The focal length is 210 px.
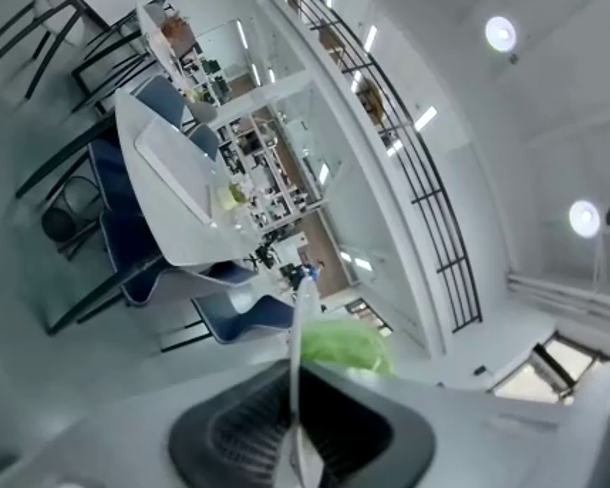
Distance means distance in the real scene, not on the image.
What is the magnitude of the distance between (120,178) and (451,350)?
190.43 inches

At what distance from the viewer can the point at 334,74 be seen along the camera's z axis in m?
3.075

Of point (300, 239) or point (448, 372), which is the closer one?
point (448, 372)

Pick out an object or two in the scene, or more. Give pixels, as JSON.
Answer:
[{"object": "vegetable", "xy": [344, 347]}]

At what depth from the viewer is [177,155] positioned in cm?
72.9

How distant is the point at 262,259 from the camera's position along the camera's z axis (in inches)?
176.20

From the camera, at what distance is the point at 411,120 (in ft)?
10.952

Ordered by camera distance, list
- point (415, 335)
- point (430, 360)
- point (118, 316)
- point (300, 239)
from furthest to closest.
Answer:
point (300, 239)
point (415, 335)
point (430, 360)
point (118, 316)

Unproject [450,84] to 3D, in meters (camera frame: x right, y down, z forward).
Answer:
(2.811, -3.057, 3.208)

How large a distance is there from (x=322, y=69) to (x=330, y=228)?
3721 millimetres

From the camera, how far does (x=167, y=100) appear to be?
2.608 ft

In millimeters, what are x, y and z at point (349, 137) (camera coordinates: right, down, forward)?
(708, -1683, 3207)

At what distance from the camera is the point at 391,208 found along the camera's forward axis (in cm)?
325.6

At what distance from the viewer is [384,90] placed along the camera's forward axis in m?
3.425

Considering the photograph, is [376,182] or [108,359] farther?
[376,182]

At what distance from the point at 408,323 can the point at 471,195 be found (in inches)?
113.78

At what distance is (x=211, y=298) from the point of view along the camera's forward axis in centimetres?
115.3

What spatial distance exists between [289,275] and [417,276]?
3345 millimetres
